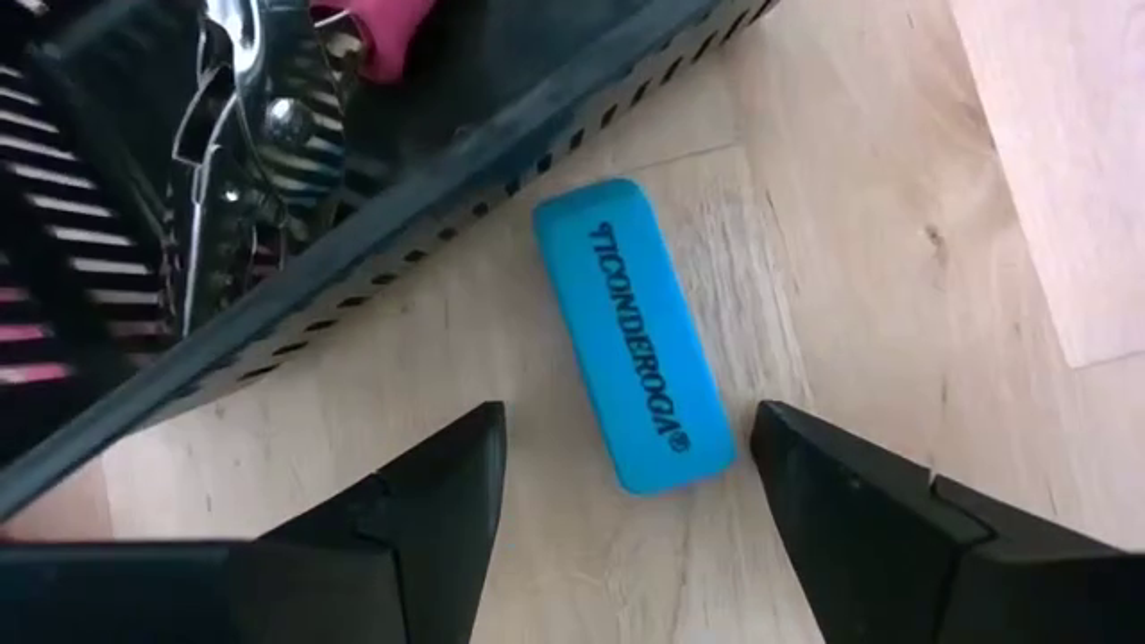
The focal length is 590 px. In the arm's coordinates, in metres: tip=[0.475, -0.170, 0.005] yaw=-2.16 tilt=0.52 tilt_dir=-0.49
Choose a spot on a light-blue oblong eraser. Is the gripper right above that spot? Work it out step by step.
Light-blue oblong eraser: pixel (637, 380)
Where the gripper would land: (635, 423)
Gap right in the image ~ -0.001 m
Gap up in the image ~ 0.008 m
Image right, in the arm's axes = (cos(yaw), sin(yaw)) = (cos(-2.16), sin(-2.16)) = (-0.556, -0.831)
Image up, in the arm's axes = (-sin(yaw), cos(yaw)) = (0.831, -0.556)
Move = gap right * image right + gap up * image up = -0.001 * (-0.556, -0.831) + 0.008 * (0.831, -0.556) = (0.007, -0.004) m
Target = tip + move = (0.475, -0.170) + (0.007, -0.004) = (0.482, -0.174) m
Distance to move = sqrt(0.007**2 + (-0.004)**2) = 0.008 m
Lined up (within 0.02 m)? 0.008 < 0.02, so yes
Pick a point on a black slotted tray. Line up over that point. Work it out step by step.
Black slotted tray: pixel (448, 161)
Where the gripper would land: (635, 423)
Gap right in the image ~ -0.022 m
Gap up in the image ~ 0.028 m
Image right, in the arm's axes = (cos(yaw), sin(yaw)) = (cos(-2.16), sin(-2.16)) = (-0.556, -0.831)
Image up, in the arm's axes = (-sin(yaw), cos(yaw)) = (0.831, -0.556)
Move = gap right * image right + gap up * image up = -0.022 * (-0.556, -0.831) + 0.028 * (0.831, -0.556) = (0.036, 0.003) m
Target = tip + move = (0.475, -0.170) + (0.036, 0.003) = (0.511, -0.167) m
Distance to move = sqrt(0.036**2 + 0.003**2) = 0.036 m
Lined up before the move (within 0.02 m)? 0.036 >= 0.02, so no
